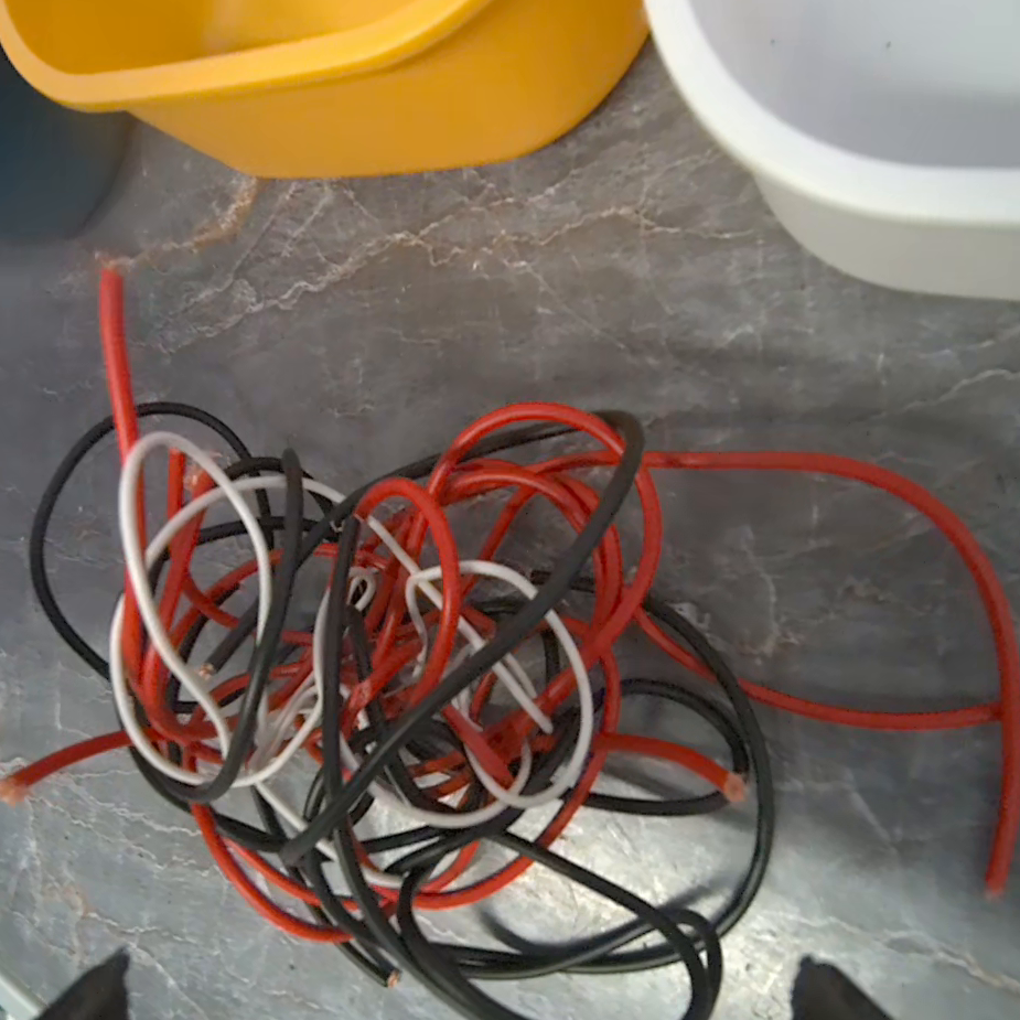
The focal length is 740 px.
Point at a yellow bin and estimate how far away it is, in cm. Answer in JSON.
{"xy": [304, 58], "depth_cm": 13.2}
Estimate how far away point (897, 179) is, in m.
0.09
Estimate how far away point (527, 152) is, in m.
0.17
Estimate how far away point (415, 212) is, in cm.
19.9
